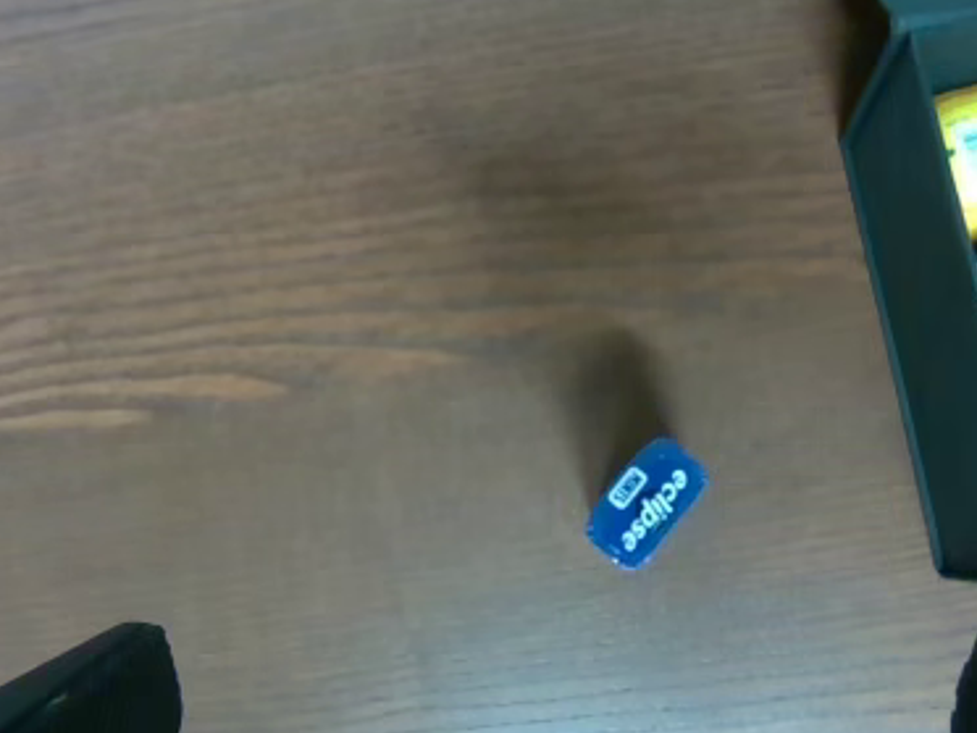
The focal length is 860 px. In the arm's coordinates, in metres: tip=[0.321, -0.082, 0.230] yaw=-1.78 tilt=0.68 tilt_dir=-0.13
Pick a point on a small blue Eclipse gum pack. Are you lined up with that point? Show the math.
Small blue Eclipse gum pack: at (652, 492)
Where the gripper would land if lowered vertically: (592, 596)
Offset right in the image ≈ 0.020 m
Offset up in the image ≈ 0.033 m
Image right, in the arm's axes = (cos(yaw), sin(yaw)) = (cos(-1.78), sin(-1.78)) = (-0.208, -0.978)
Image up, in the arm's axes = (-sin(yaw), cos(yaw)) = (0.978, -0.208)
Move = offset right × image right + offset up × image up = 0.020 × (-0.208, -0.978) + 0.033 × (0.978, -0.208) = (0.028, -0.026) m
Target = tip + move = (0.321, -0.082) + (0.028, -0.026) = (0.349, -0.108) m
Length of the move = √(0.028² + (-0.026)²) = 0.038 m
Lined up (within 0.02 m)? 0.038 ≥ 0.02, so no
